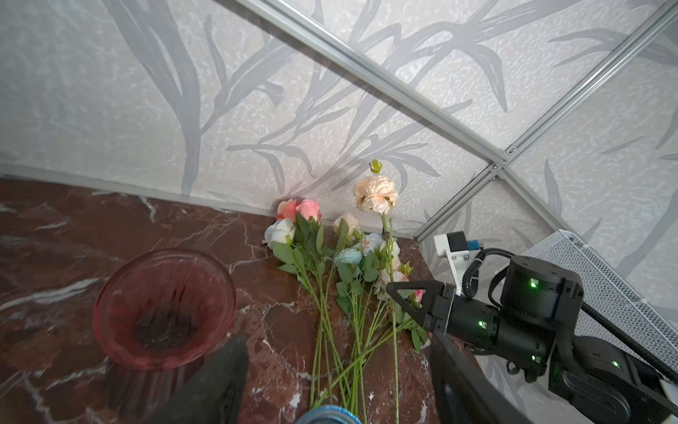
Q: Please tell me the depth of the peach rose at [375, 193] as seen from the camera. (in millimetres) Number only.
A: 500
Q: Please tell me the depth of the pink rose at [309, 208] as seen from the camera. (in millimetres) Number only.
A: 567
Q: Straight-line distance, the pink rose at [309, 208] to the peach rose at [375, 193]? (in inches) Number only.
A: 6.5
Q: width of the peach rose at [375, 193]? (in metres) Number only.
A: 0.099
